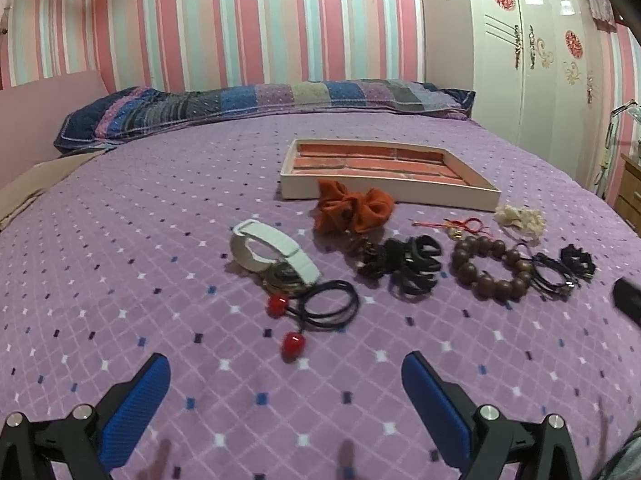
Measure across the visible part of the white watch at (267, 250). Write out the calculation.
Real span ≈ 8.3 cm
Opposite edges: (231, 236), (320, 273)
Apparent span = √((320 - 231)² + (273 - 236)²) = 96 px
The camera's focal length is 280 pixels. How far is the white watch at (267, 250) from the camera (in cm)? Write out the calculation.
Distance from the camera = focal length · real span / apparent span = 280 · 8.3 / 96 = 24.2 cm
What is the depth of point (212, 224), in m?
0.327
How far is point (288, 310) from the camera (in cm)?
20.7
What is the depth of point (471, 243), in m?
0.242
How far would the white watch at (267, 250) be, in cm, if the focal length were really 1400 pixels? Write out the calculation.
Distance from the camera = focal length · real span / apparent span = 1400 · 8.3 / 96 = 121.0 cm
